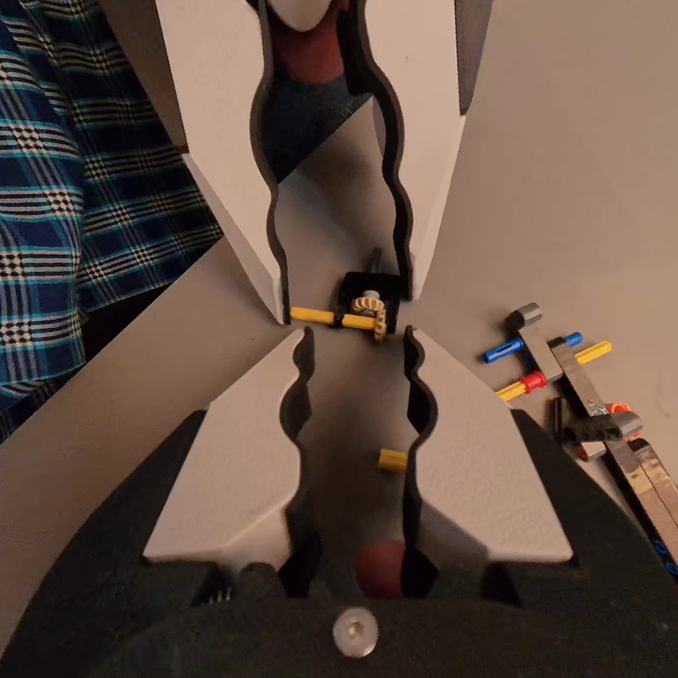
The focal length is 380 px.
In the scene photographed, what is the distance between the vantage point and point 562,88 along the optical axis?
0.643 ft

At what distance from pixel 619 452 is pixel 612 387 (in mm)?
28

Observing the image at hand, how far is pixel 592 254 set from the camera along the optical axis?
0.550ft

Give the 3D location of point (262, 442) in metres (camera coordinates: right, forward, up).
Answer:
(-0.016, 0.082, -0.023)

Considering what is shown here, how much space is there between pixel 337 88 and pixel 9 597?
24.8 centimetres

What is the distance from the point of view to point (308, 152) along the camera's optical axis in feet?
0.625

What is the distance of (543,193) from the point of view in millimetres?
178

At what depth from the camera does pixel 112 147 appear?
18.4 centimetres

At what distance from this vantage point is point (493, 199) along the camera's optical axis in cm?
17.7

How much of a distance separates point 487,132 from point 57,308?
7.68 inches

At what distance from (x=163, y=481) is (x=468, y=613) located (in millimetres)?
58

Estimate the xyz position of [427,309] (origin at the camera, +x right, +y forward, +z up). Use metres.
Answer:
(0.038, 0.161, 0.011)

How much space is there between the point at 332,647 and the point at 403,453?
97mm

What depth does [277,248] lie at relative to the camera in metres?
0.139

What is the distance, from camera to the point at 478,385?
9.9 cm

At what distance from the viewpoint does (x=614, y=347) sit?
0.507ft

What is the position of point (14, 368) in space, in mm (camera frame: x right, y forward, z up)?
(-98, 122, -10)

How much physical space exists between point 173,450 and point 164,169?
0.536 feet
